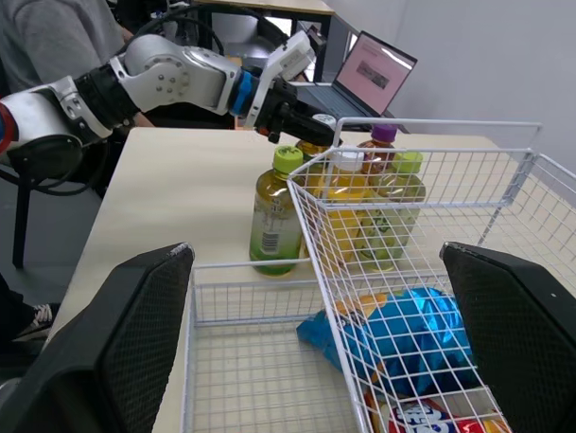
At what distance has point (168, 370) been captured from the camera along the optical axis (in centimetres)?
8.2

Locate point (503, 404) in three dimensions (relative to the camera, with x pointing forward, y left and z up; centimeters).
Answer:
(7.5, -4.5, -3.9)

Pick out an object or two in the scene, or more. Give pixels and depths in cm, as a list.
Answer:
- person (44,29): 79.9 cm
- laptop (371,70): 110.4 cm

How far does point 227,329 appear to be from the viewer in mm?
368

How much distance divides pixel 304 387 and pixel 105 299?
0.964ft

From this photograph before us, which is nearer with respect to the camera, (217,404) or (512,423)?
(512,423)

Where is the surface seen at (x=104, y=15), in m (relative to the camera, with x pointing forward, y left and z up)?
(0.914, 0.454, 0.496)

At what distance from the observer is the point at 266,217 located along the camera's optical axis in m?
0.377

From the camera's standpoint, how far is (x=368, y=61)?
1.118 m

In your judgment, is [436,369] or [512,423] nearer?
[512,423]

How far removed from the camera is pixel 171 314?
8.3 centimetres

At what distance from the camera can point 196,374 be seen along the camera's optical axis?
326 millimetres

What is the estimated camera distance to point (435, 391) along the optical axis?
0.871ft

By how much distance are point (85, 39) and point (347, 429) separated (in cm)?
94.2

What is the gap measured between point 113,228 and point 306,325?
0.912 feet

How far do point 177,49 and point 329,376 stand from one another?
33.9 centimetres

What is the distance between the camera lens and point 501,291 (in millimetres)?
75
